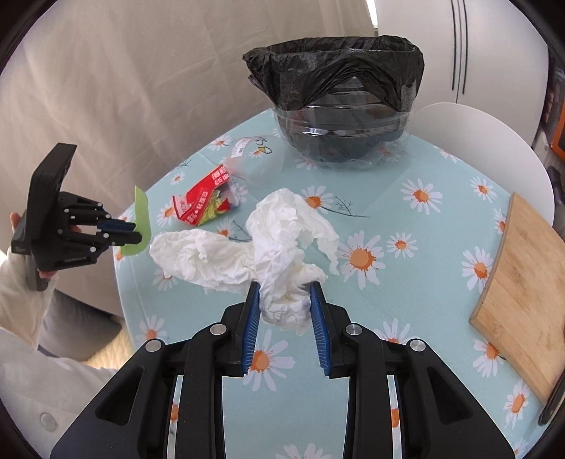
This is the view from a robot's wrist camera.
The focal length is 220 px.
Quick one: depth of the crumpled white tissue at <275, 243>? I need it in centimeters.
11.4 cm
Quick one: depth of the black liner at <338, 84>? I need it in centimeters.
18.1 cm
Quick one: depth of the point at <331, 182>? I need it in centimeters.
30.9 cm
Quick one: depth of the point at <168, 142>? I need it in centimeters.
58.7 cm
